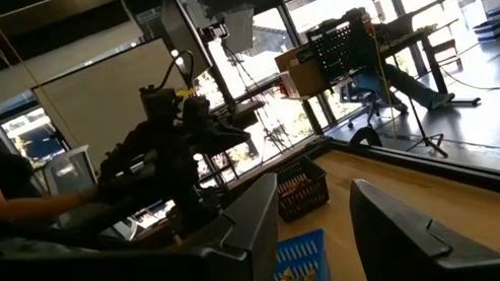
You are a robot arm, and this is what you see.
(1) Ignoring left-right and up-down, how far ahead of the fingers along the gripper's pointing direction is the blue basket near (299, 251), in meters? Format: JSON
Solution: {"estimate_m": 0.228}
